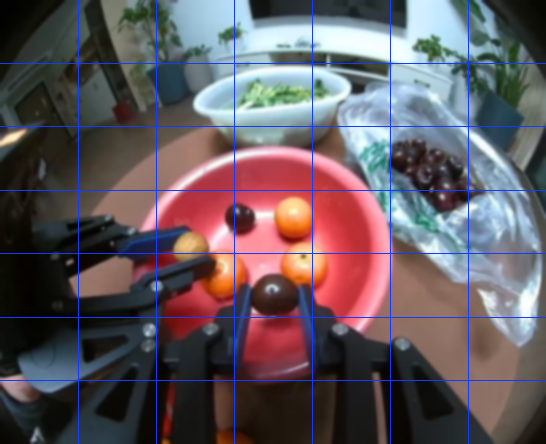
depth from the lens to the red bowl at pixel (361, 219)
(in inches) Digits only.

5.6

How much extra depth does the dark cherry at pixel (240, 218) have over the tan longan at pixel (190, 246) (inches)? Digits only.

2.3

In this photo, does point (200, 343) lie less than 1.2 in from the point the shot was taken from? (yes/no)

no

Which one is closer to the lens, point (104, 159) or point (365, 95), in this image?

point (365, 95)

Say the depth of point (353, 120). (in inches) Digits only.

7.5

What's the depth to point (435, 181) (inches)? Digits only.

6.8

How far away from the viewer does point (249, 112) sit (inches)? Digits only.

7.6

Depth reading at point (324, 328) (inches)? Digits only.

3.1

